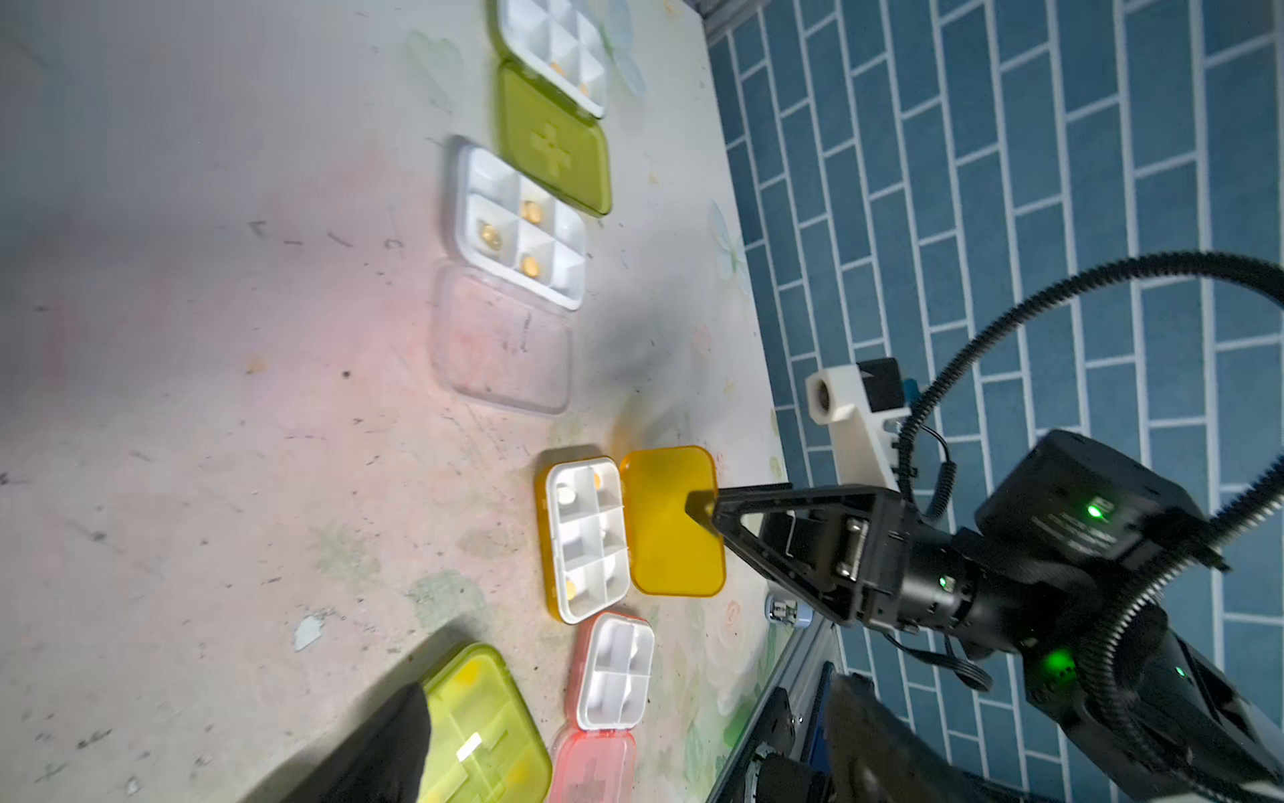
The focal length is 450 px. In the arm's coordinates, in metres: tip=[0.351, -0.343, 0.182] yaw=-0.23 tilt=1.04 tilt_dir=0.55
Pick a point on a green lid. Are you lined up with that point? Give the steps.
Green lid: pixel (550, 143)
Where the gripper would land if lowered straight down: (339, 600)
Offset right in the picture ~ 0.098 m
Offset up in the picture ~ 0.273 m
Picture right, in the arm's axes = (cos(yaw), sin(yaw)) = (cos(-0.23), sin(-0.23)) = (0.974, -0.228)
Picture up, in the arm's axes = (-sin(yaw), cos(yaw)) = (0.228, 0.974)
Move = offset right * picture right + offset up * picture up = 0.098 * (0.974, -0.228) + 0.273 * (0.228, 0.974) = (0.158, 0.244) m
New position = tip + move = (0.351, -0.343) + (0.158, 0.244) = (0.509, -0.099) m
Distance to move = sqrt(0.158**2 + 0.244**2) = 0.291 m
Lined up (within 0.02 m)? 0.291 >= 0.02, so no
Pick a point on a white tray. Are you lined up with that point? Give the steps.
White tray: pixel (497, 188)
Where the gripper would land if lowered straight down: (339, 600)
Offset right in the picture ~ 0.058 m
Offset up in the picture ~ 0.217 m
Picture right, in the arm's axes = (cos(yaw), sin(yaw)) = (cos(-0.23), sin(-0.23)) = (0.974, -0.228)
Picture up, in the arm's axes = (-sin(yaw), cos(yaw)) = (0.228, 0.974)
Move = offset right * picture right + offset up * picture up = 0.058 * (0.974, -0.228) + 0.217 * (0.228, 0.974) = (0.106, 0.198) m
New position = tip + move = (0.351, -0.343) + (0.106, 0.198) = (0.457, -0.145) m
Distance to move = sqrt(0.106**2 + 0.198**2) = 0.225 m
Lined up (within 0.02 m)? 0.225 >= 0.02, so no
